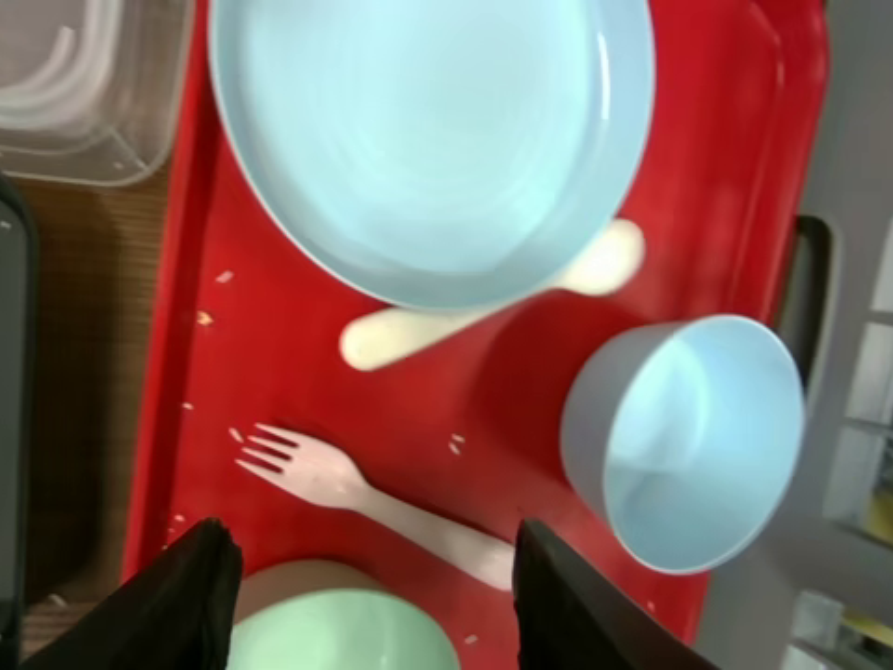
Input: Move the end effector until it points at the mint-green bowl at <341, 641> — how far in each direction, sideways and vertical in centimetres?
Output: 1.5 cm to the left, then 16.4 cm down.
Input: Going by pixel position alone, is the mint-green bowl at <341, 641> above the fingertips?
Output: No.
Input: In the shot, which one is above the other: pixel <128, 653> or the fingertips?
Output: The fingertips.
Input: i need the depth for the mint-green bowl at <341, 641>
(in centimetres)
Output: 26.4 cm.
